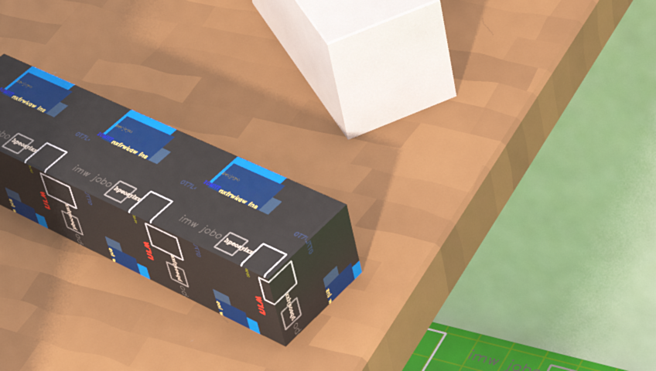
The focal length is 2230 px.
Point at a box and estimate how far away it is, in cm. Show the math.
Pixel: (171, 205)
Edge pixels: (134, 270), (193, 137)
Size in pixels = √((193 − 134)² + (270 − 137)²) = 145 px
Real size ≈ 5.8 cm
Depth = focal length × real size ÷ size in pixels = 2230 × 5.8 ÷ 145 = 89.2 cm
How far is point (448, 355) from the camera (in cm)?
212.7
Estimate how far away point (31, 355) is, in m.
0.865
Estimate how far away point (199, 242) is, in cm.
84.1
